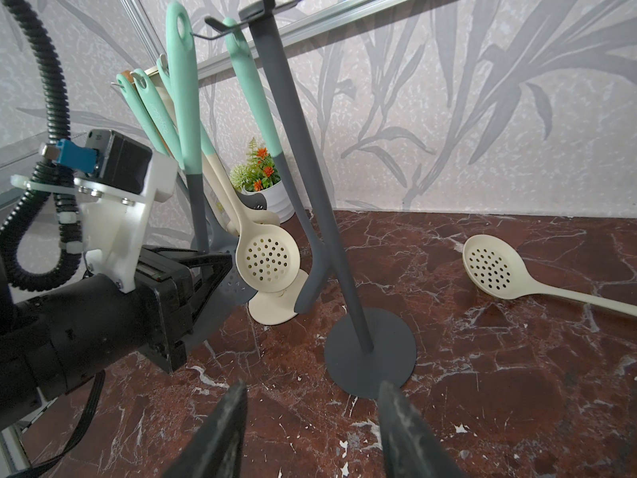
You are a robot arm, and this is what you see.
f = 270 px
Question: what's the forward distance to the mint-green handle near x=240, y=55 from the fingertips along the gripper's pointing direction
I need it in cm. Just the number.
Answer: 18.5

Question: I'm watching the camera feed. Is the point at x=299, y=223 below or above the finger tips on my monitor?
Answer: above

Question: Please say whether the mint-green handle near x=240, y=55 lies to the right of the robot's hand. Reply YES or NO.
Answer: NO

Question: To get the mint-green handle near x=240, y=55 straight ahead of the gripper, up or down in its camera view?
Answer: up

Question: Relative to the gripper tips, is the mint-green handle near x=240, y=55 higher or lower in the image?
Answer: higher

